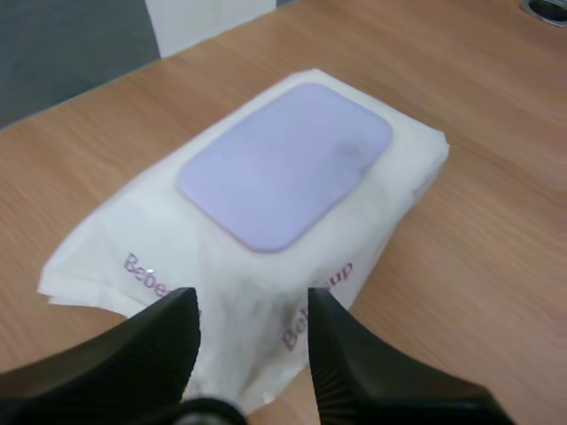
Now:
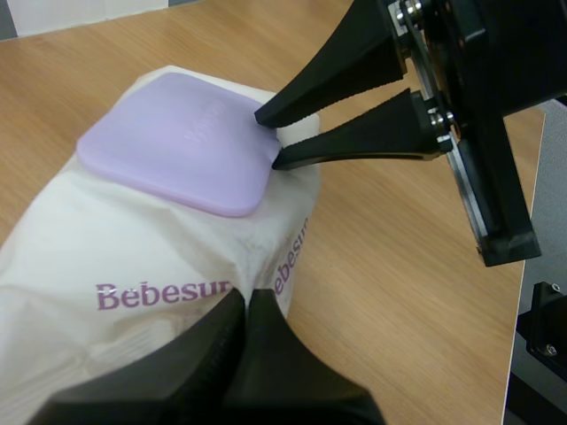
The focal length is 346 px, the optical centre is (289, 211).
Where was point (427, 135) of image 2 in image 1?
moved
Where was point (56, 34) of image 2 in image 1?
[188, 51]
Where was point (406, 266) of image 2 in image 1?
[534, 254]
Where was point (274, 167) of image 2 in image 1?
moved
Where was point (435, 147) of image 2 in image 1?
moved
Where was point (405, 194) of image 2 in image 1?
[531, 176]
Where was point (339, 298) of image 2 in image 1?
[459, 286]
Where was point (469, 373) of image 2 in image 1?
out of view
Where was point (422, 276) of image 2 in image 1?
[554, 266]
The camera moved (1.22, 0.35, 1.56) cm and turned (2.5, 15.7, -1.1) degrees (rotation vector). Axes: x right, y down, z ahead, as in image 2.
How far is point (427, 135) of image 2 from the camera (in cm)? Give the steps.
Match in image 1: it moved, so can't triangulate
Depth ≈ 12.6 cm
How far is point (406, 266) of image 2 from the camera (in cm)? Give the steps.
Match in image 1: (534, 254)
Lens distortion: small
With the camera's turn undone = (534, 254) rotated by (-2.5, -15.7, 1.1) degrees = (412, 266)
Parallax in x = 412 - 406 = 6 px, too small to triangulate
Depth ≈ 26.7 cm
